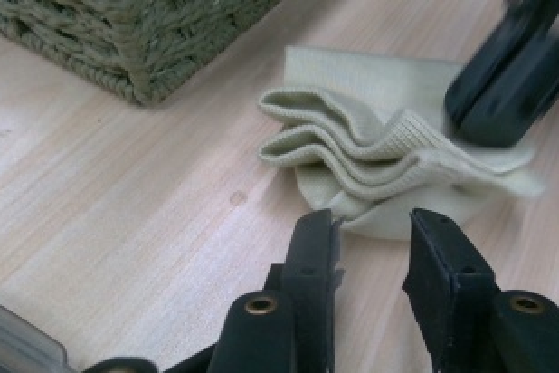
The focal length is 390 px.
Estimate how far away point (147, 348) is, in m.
0.110
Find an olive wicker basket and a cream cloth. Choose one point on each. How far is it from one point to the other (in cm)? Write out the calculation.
Olive wicker basket: at (132, 44), depth ≈ 12.8 cm
Cream cloth: at (373, 156), depth ≈ 10.5 cm
Difference in the image plane ≈ 8.7 cm
Depth difference = 12.8 - 10.5 = 2.3 cm
Straight-line distance = √(difference in the image plane² + depth difference²) = √(8.7² + 2.3²) = 9.0 cm
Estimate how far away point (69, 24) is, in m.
0.133
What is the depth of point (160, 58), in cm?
14.5
